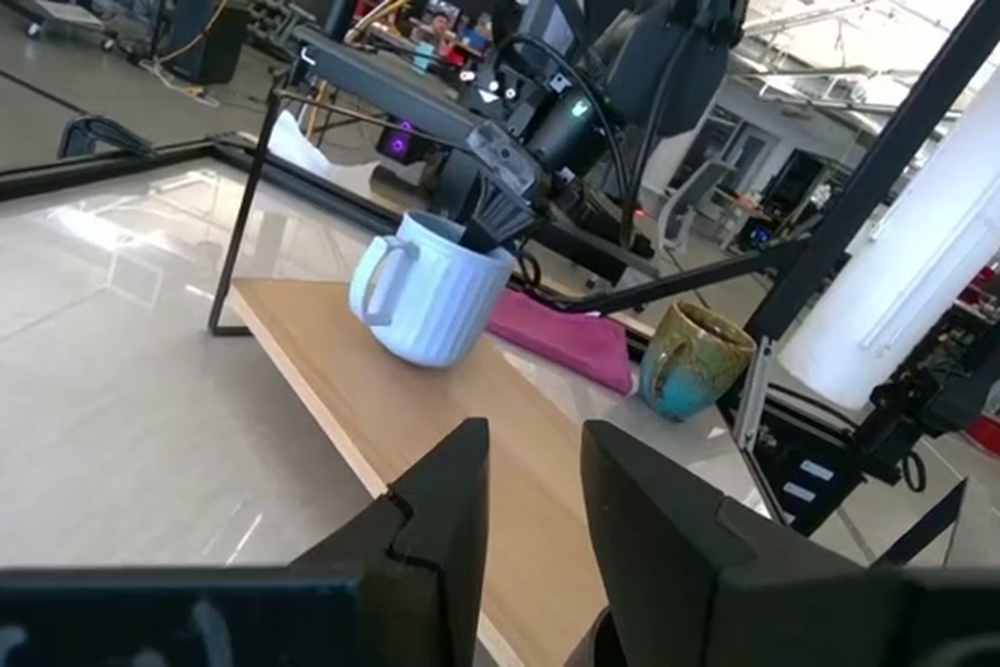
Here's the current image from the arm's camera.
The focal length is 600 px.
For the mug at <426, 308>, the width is nine centimetres.
